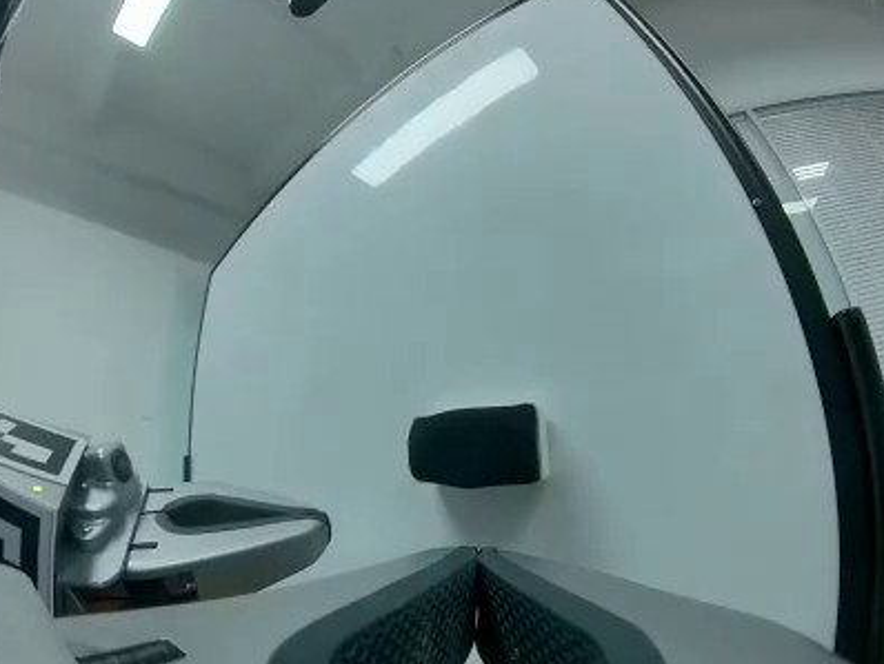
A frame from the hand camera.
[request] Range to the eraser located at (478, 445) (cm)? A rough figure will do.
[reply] about 22cm
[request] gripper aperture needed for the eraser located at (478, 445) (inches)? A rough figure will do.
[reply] about 2in
